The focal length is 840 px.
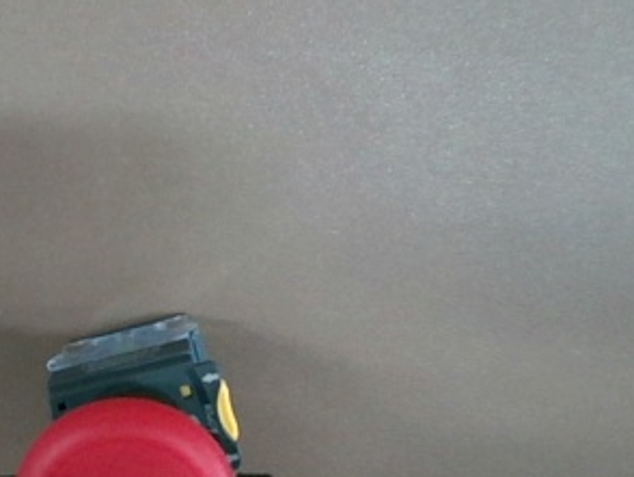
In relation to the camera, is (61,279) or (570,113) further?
(570,113)

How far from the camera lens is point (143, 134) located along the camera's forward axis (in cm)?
20.4

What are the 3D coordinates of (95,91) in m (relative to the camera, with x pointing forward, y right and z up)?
(0.200, -0.054, 0.036)

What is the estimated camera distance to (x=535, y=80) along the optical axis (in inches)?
8.75

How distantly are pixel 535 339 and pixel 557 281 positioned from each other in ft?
0.054

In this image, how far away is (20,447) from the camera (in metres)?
0.209

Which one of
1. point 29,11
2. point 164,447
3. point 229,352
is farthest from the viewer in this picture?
point 229,352

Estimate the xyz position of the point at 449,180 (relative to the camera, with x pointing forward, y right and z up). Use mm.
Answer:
(221, 33, 15)

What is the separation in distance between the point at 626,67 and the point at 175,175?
4.67 inches

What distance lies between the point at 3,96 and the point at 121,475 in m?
0.104

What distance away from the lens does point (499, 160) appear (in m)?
0.223

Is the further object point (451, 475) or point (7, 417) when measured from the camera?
point (451, 475)

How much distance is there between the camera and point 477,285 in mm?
227

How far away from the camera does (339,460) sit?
227mm

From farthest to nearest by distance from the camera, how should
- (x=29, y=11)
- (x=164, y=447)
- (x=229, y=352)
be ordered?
1. (x=229, y=352)
2. (x=29, y=11)
3. (x=164, y=447)

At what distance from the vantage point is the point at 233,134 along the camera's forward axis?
0.683 ft

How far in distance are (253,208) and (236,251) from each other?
0.012 m

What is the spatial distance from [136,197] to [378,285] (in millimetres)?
66

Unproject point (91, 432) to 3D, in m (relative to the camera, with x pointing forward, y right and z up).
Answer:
(0.137, -0.038, -0.032)

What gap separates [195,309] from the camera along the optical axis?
21.3 centimetres

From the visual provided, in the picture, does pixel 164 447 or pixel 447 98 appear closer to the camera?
pixel 164 447

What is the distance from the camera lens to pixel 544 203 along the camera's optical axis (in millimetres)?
228
